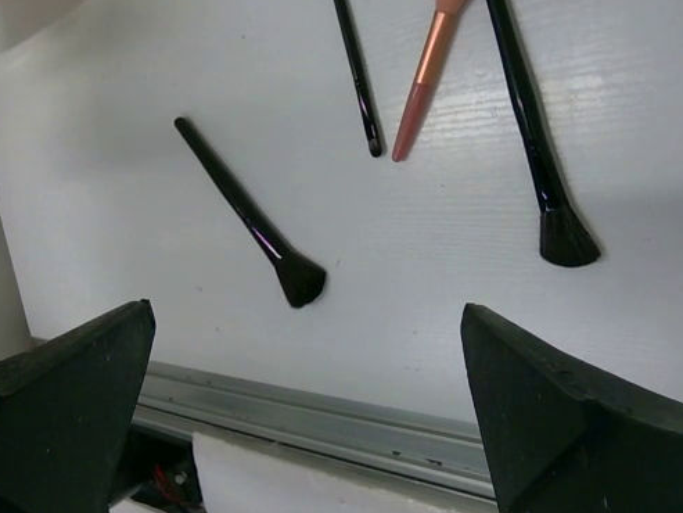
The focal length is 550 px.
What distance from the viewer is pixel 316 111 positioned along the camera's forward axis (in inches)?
14.53

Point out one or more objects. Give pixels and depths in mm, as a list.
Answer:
- thin black stick [348, 33]: 335 mm

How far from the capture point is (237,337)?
477 mm

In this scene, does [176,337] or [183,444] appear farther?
[183,444]

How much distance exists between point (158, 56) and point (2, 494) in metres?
0.432

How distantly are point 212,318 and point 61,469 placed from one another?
0.398 m

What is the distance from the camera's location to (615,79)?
264 mm

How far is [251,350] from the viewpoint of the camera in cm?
47.0

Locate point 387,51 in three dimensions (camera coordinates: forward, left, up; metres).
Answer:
(0.329, -0.028, 0.124)

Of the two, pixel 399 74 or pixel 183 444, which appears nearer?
pixel 399 74

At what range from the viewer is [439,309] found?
1.155 ft

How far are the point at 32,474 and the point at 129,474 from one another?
568 millimetres

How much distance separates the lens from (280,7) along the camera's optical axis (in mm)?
365

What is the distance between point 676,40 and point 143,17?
1.285ft

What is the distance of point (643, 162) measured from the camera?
0.266 m

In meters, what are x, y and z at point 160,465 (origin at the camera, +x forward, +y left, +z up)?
(0.594, 0.200, -0.230)

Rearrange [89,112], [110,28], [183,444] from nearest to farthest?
[110,28] < [89,112] < [183,444]

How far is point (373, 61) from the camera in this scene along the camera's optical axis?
335 millimetres
